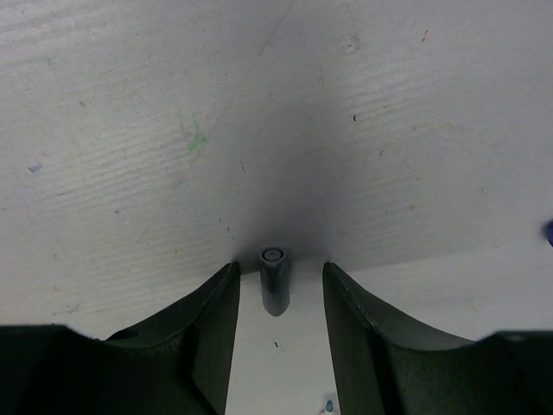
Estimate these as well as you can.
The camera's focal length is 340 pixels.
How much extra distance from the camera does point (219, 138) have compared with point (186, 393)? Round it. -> 2 in
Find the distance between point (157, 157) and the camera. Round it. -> 5 in
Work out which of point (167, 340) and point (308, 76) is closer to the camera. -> point (167, 340)
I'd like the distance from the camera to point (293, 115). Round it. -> 5 in
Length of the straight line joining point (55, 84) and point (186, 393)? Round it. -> 4 in
